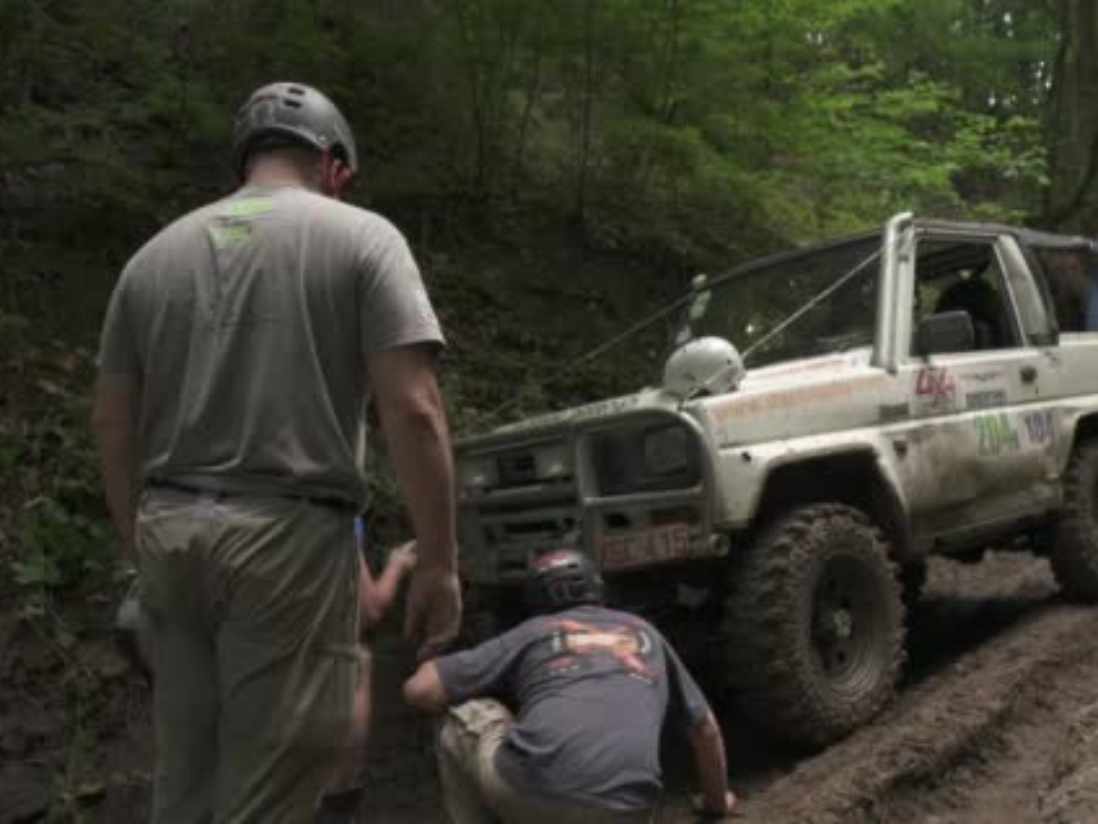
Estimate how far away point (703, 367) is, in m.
4.145
